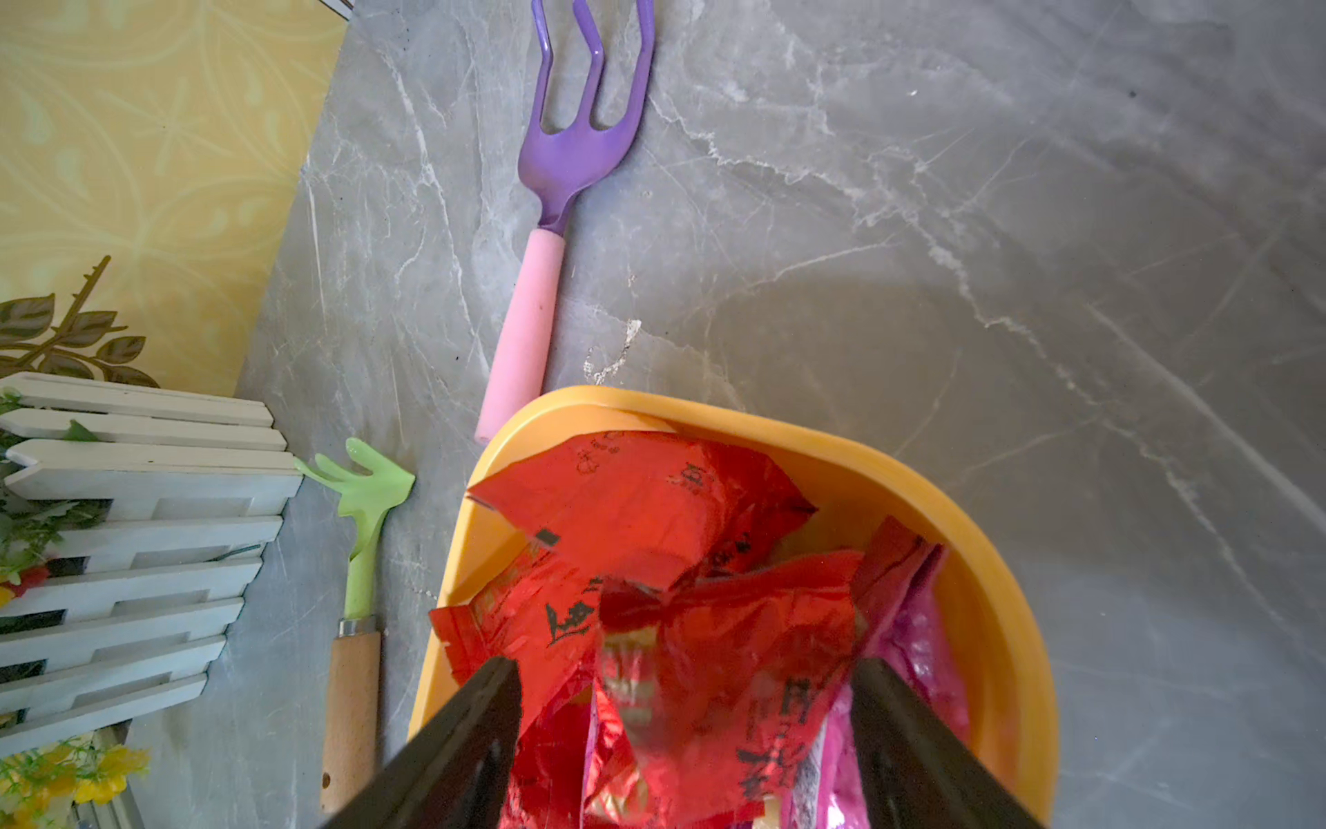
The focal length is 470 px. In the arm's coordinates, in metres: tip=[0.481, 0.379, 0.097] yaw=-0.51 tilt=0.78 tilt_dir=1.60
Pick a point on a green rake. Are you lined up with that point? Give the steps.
Green rake: at (360, 503)
Going straight down, the gripper lands at: (677, 682)
Offset right in the picture: about -0.263 m
Offset up in the picture: about 0.034 m
Picture right, in the arm's axes = (cos(yaw), sin(yaw)) = (cos(-0.51), sin(-0.51)) = (0.873, -0.488)
Picture up, in the arm's axes = (-sin(yaw), cos(yaw)) = (0.488, 0.873)
Move = offset right * picture right + offset up * picture up = -0.263 * (0.873, -0.488) + 0.034 * (0.488, 0.873) = (-0.213, 0.158) m
New position = tip + move = (0.481, 0.379) + (-0.213, 0.158) = (0.268, 0.537) m
Length of the move = sqrt((-0.213)^2 + 0.158^2) = 0.265 m
Lined up (within 0.02 m)? 0.265 >= 0.02, so no
